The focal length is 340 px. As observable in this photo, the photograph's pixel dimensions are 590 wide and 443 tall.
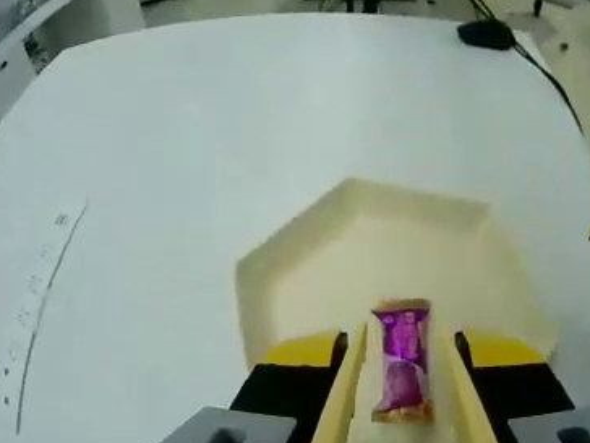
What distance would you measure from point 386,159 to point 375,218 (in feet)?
0.248

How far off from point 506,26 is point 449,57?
0.415 ft

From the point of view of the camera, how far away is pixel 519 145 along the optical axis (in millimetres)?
297

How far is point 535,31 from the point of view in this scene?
177.0 cm

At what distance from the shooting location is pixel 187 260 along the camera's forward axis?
0.294 metres

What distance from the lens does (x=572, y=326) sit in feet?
0.620

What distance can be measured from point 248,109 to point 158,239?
0.614ft

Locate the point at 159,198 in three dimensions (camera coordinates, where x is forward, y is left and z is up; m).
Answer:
(0.341, 0.145, 0.020)

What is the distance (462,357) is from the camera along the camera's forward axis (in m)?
0.081

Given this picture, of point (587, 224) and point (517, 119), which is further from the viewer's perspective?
point (517, 119)

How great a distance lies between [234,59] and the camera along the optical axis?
0.481m

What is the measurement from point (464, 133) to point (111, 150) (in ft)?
1.447

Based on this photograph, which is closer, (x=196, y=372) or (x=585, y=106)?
(x=196, y=372)

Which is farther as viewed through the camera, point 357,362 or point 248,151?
point 248,151

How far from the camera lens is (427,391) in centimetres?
19.0

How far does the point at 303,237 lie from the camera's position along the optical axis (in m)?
0.262

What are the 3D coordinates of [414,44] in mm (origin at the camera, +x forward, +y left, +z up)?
(435, -165, 262)

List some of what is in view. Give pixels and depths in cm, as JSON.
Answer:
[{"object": "white table", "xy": [177, 159], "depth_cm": 36.9}]
